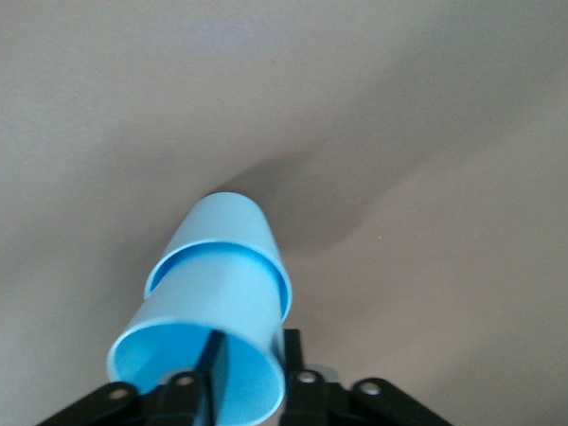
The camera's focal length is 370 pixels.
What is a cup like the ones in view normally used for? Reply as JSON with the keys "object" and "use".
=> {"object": "cup", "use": "holding drinks"}
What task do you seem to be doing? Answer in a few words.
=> Stacking or unstacking cups
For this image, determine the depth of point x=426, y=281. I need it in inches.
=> The depth is 11.6 inches.
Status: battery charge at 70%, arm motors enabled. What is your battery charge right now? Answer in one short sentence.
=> My battery charge is at 70%.
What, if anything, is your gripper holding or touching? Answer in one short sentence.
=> My gripper has its fingers at the rim of the nearer light blue cup.
